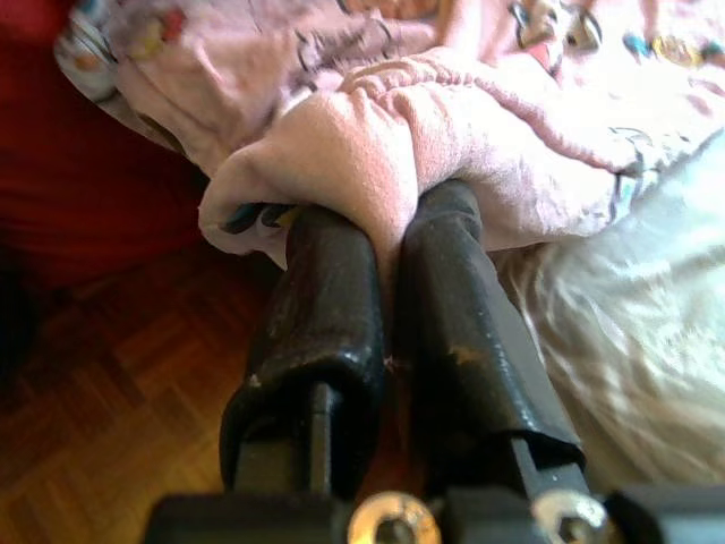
Question: What's the camera's distance to pixel (95, 401)?
[a] 15.4 inches
[b] 4.0 inches
[c] 7.9 inches
[d] 30.2 inches
Answer: [d]

Question: What's the camera's distance to pixel (646, 251)?
[a] 18.0 inches
[b] 38.4 inches
Answer: [a]

Question: What's the camera's distance to pixel (16, 370)?
[a] 158.0 inches
[b] 91.5 inches
[c] 53.0 inches
[d] 30.7 inches
Answer: [d]

